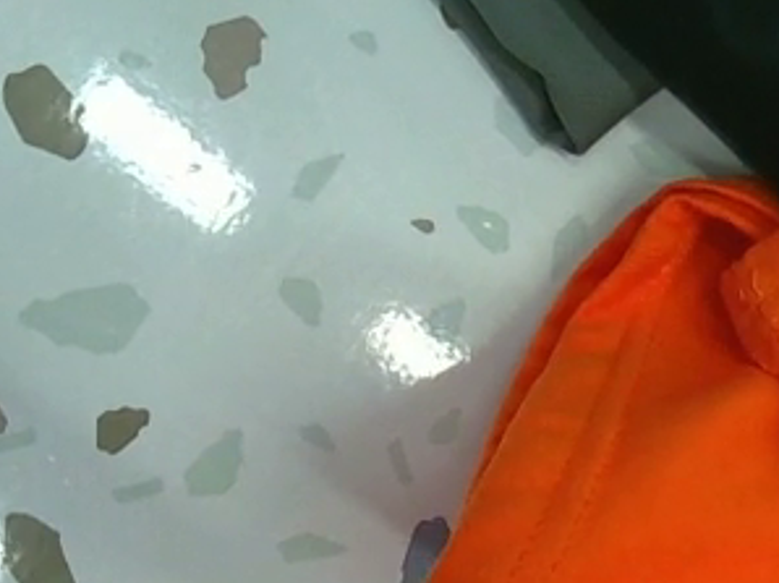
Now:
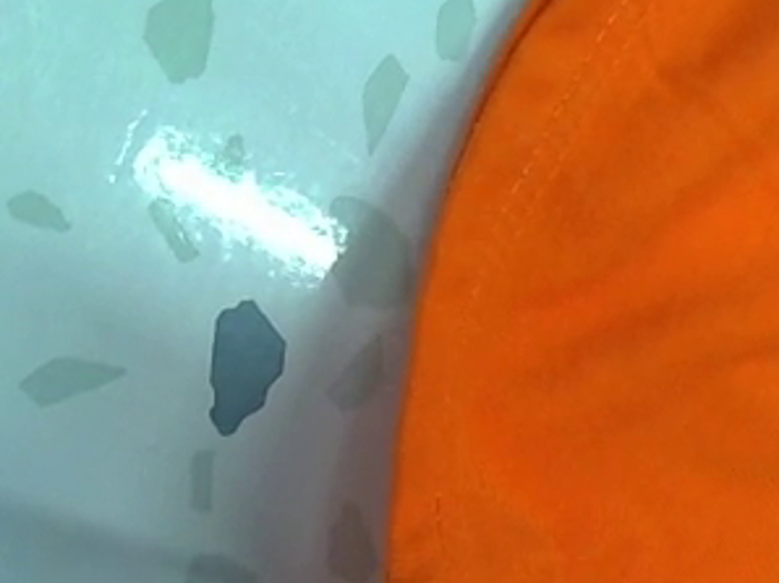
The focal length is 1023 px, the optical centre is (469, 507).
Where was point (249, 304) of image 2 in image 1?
[440, 519]
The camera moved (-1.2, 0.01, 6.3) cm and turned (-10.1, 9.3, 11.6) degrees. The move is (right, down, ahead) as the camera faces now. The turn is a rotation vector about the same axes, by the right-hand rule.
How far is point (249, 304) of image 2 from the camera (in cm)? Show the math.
Match in image 1: (440, 519)
Lens distortion: small
Without the rotation = (440, 519) rotated by (10.1, -9.3, -11.6) degrees = (255, 360)
Disparity in y = 360 - 304 = 56 px
Pixels from centre = 360 - 507 = -147 px
Depth = (focal length · move down - pixels from centre · move ahead) / disparity = (1023 · 0.01 - (-147) · 6.3) / 56 = (10.23 - (-926.1)) / 56 = 936.33 / 56 = 16.7 cm
